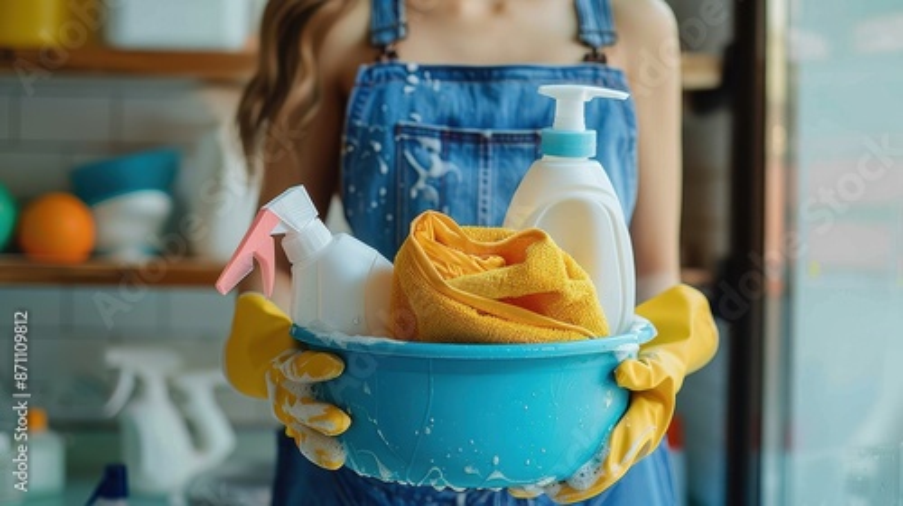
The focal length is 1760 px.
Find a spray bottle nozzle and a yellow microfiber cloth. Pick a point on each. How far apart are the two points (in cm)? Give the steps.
Spray bottle nozzle: at (262, 239), depth ≈ 154.9 cm
Yellow microfiber cloth: at (490, 286), depth ≈ 144.6 cm
Gap in the image plane ≈ 20.1 cm
Depth gap = 154.9 - 144.6 = 10.3 cm
Total distance = √(gap in the image plane² + depth gap²) = √(20.1² + 10.3²) = 22.6 cm
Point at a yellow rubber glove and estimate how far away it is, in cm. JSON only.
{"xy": [286, 378], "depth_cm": 156.3}
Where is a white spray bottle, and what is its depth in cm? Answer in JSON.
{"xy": [580, 203], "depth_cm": 151.4}
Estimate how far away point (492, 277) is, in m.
1.447
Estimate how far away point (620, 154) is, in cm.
189.6
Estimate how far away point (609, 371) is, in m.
1.507
